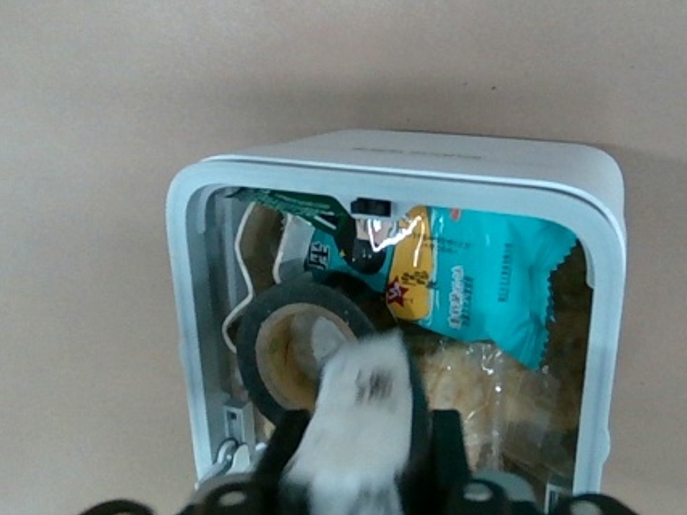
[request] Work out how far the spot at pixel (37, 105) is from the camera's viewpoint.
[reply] 40.3 centimeters
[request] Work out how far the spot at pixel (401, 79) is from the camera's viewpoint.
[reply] 29.5 centimeters
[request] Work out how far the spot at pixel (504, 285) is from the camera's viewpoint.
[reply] 18.3 centimeters
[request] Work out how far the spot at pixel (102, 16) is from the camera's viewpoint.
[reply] 36.1 centimeters
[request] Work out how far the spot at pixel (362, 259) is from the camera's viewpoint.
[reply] 20.1 centimeters
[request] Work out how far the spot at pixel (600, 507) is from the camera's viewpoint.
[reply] 10.6 centimeters
